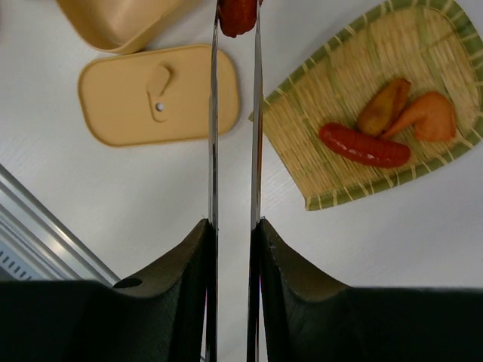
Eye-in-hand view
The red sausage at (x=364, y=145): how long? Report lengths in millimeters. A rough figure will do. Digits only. 92
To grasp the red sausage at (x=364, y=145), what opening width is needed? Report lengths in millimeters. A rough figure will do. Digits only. 29
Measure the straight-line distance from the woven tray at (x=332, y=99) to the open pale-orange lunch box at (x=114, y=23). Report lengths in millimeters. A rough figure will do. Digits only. 250
